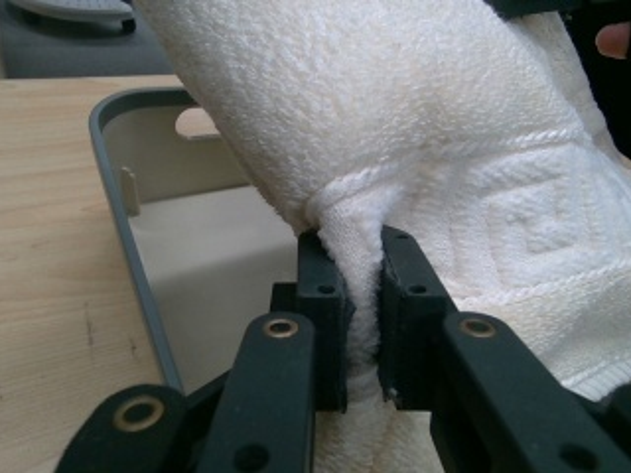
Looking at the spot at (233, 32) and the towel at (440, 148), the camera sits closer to the spot at (233, 32).
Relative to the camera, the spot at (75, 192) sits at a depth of 31 centimetres.
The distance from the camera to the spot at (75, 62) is 146 centimetres.
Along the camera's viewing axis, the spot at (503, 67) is 11 centimetres out.
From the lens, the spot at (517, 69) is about 12 centimetres away.
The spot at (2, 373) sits 21 centimetres from the camera.
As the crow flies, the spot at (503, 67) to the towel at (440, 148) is 3 centimetres.
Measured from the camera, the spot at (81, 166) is 33 centimetres away.
